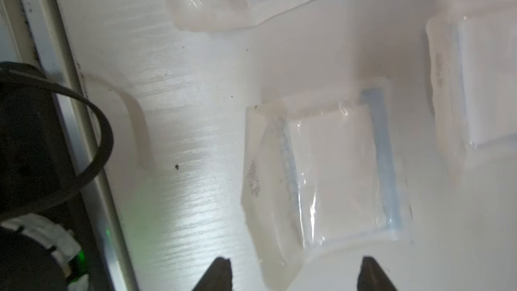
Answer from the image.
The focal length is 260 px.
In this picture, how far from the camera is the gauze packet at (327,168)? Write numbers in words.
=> one hundred sixty-four millimetres
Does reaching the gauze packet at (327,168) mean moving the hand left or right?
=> right
